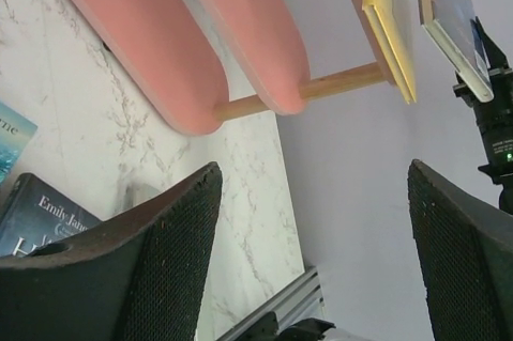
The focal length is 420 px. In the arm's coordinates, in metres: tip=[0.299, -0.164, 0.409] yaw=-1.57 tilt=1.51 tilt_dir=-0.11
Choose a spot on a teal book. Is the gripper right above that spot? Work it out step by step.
Teal book: at (0, 132)
Going straight down, the gripper lands: left of the image
Error right in the image: about 0.042 m
Error up in the image: about 0.133 m
Image right, in the arm's axes = (cos(yaw), sin(yaw)) = (cos(-1.57), sin(-1.57)) = (0.001, -1.000)
Image up, in the arm's axes = (-sin(yaw), cos(yaw)) = (1.000, 0.001)
Move = error right * image right + error up * image up = 0.042 * (0.001, -1.000) + 0.133 * (1.000, 0.001) = (0.133, -0.042) m
New position = tip + move = (0.299, -0.164) + (0.133, -0.042) = (0.432, -0.206) m
Length of the move = sqrt(0.133^2 + (-0.042)^2) = 0.139 m
Lined up (within 0.02 m)? 0.139 >= 0.02, so no
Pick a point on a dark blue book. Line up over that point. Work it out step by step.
Dark blue book: at (40, 217)
Going straight down, the gripper lands: left of the image
Error right in the image: about 0.104 m
Error up in the image: about 0.067 m
Image right, in the arm's axes = (cos(yaw), sin(yaw)) = (cos(-1.57), sin(-1.57)) = (0.001, -1.000)
Image up, in the arm's axes = (-sin(yaw), cos(yaw)) = (1.000, 0.001)
Move = error right * image right + error up * image up = 0.104 * (0.001, -1.000) + 0.067 * (1.000, 0.001) = (0.067, -0.104) m
New position = tip + move = (0.299, -0.164) + (0.067, -0.104) = (0.366, -0.268) m
Length of the move = sqrt(0.067^2 + (-0.104)^2) = 0.124 m
Lined up to begin with (within 0.02 m)? 0.124 >= 0.02, so no
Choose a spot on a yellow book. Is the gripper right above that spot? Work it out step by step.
Yellow book: at (386, 2)
Going straight down, the gripper lands: left of the image
Error right in the image: about 0.194 m
Error up in the image: about 0.274 m
Image right, in the arm's axes = (cos(yaw), sin(yaw)) = (cos(-1.57), sin(-1.57)) = (0.001, -1.000)
Image up, in the arm's axes = (-sin(yaw), cos(yaw)) = (1.000, 0.001)
Move = error right * image right + error up * image up = 0.194 * (0.001, -1.000) + 0.274 * (1.000, 0.001) = (0.274, -0.194) m
New position = tip + move = (0.299, -0.164) + (0.274, -0.194) = (0.573, -0.358) m
Length of the move = sqrt(0.274^2 + (-0.194)^2) = 0.336 m
Lined up (within 0.02 m)? 0.336 >= 0.02, so no
